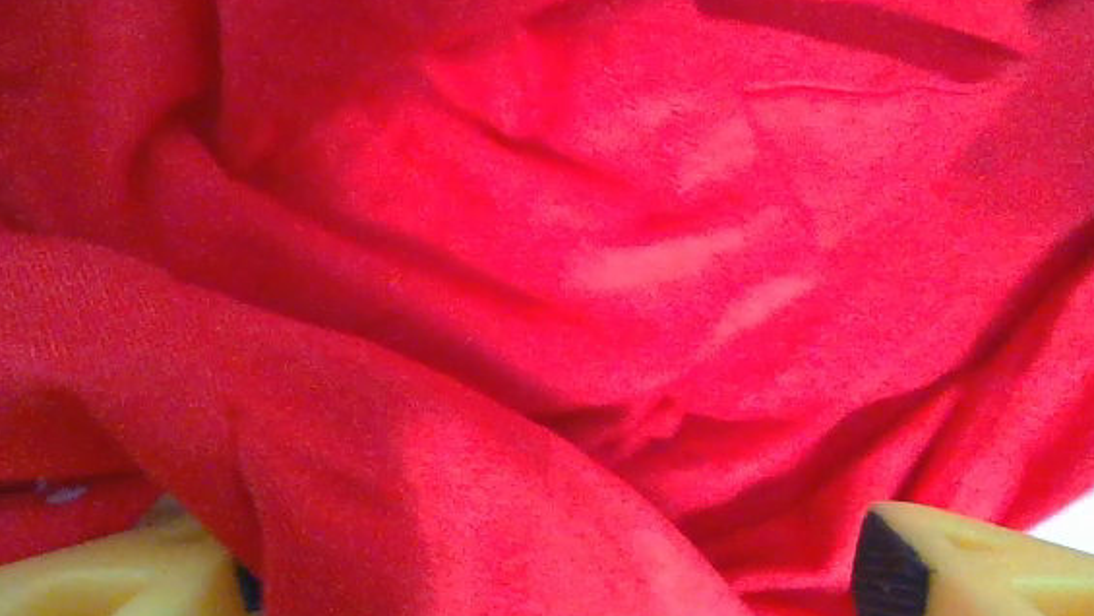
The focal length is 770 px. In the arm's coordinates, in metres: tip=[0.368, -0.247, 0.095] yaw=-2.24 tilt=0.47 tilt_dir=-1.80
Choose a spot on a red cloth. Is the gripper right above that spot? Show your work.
Red cloth: pixel (531, 198)
Where the gripper would land: (456, 371)
Gap right in the picture ≈ 0.015 m
Gap up in the picture ≈ 0.031 m
Picture right, in the arm's axes = (cos(yaw), sin(yaw)) = (cos(-2.24), sin(-2.24)) = (-0.620, -0.784)
Picture up, in the arm's axes = (-sin(yaw), cos(yaw)) = (0.784, -0.620)
Move = gap right · picture right + gap up · picture up = 0.015 · (-0.620, -0.784) + 0.031 · (0.784, -0.620) = (0.015, -0.031) m
Goal = tip + move = (0.368, -0.247) + (0.015, -0.031) = (0.383, -0.278) m
Distance to move = √(0.015² + (-0.031)²) = 0.034 m
Lined up (within 0.02 m)? 0.034 ≥ 0.02, so no
